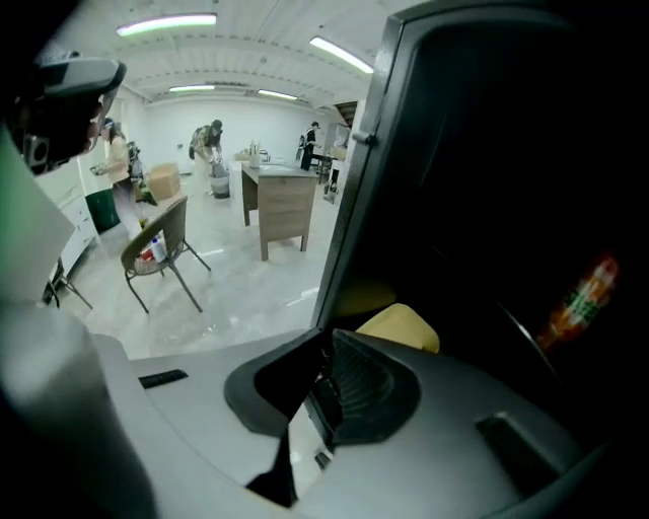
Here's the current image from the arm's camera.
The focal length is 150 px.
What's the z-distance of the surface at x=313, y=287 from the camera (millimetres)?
Roughly 1210 millimetres.

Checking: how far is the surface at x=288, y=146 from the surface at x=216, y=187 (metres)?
About 3.423 metres.

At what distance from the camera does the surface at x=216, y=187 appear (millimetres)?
It's about 2249 millimetres away.

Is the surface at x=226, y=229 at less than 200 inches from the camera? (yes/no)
Yes.

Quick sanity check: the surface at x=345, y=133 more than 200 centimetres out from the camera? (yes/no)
Yes.

